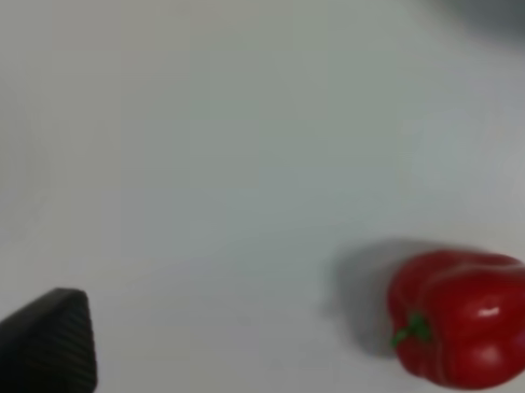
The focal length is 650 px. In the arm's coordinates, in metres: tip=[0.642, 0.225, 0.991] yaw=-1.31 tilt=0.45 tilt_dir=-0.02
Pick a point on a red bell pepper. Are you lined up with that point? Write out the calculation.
Red bell pepper: at (473, 317)
Where the gripper would land: (282, 240)
Offset right in the picture ≈ 0.086 m
Offset up in the picture ≈ -0.033 m
Picture right, in the arm's axes = (cos(yaw), sin(yaw)) = (cos(-1.31), sin(-1.31)) = (0.258, -0.966)
Picture up, in the arm's axes = (-sin(yaw), cos(yaw)) = (0.966, 0.258)
Move = offset right × picture right + offset up × picture up = 0.086 × (0.258, -0.966) + (-0.033) × (0.966, 0.258) = (-0.010, -0.092) m
Goal = tip + move = (0.642, 0.225) + (-0.010, -0.092) = (0.632, 0.133) m
Length of the move = √((-0.010)² + (-0.092)²) = 0.093 m
Lined up (within 0.02 m)? 0.093 ≥ 0.02, so no
